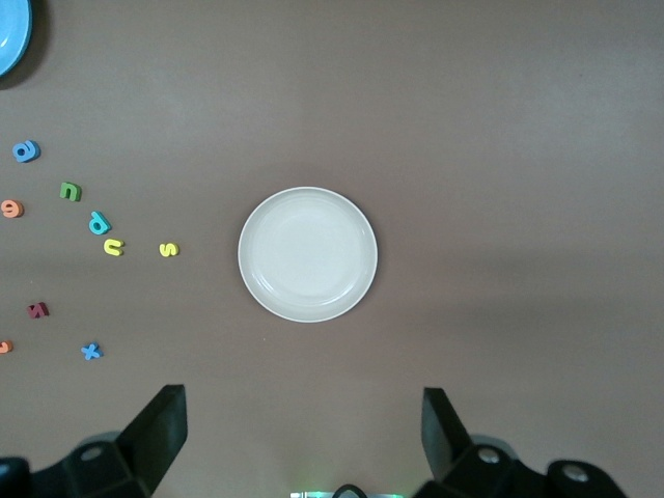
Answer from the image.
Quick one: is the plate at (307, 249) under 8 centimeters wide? nope
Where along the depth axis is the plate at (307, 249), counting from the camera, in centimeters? 59.2 centimeters
